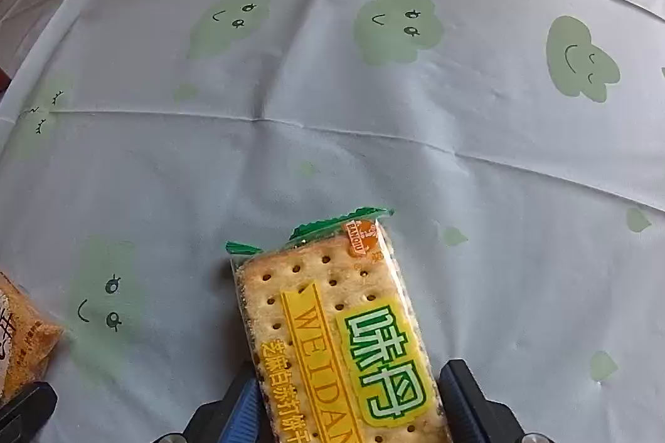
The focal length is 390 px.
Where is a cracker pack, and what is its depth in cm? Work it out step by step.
Location: (352, 401)
Edges: (264, 399), (426, 354)
Size in the image = sqrt((426 - 264)^2 + (399 - 354)^2) = 168 px
Actual size: about 4.8 cm
Depth = focal length * actual size / size in the image = 390 * 4.8 / 168 = 11.1 cm
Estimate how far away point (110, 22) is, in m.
0.189
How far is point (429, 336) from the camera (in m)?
0.125
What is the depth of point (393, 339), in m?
0.106
